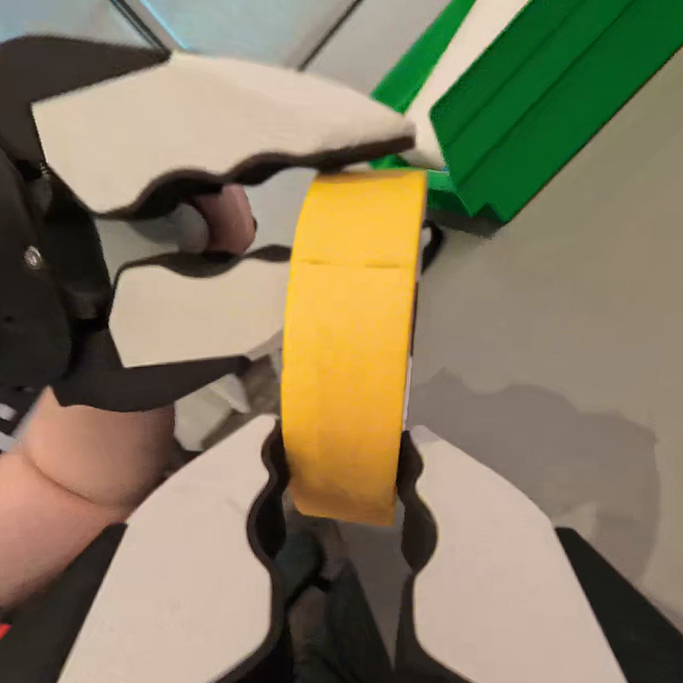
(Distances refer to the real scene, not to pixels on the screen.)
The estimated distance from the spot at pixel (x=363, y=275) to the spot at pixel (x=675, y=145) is 12.8 inches.
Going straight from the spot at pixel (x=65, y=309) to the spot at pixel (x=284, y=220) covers 111.2 inches.
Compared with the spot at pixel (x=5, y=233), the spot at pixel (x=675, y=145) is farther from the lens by 7.8 inches.
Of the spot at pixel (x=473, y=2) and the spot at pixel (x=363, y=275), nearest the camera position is the spot at pixel (x=363, y=275).
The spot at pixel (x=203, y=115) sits 5.4 inches from the camera.
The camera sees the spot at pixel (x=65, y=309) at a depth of 6.4 inches.
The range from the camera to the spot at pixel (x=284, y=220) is 115.2 inches.
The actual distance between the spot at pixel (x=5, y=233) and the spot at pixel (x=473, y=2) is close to 21.4 inches.
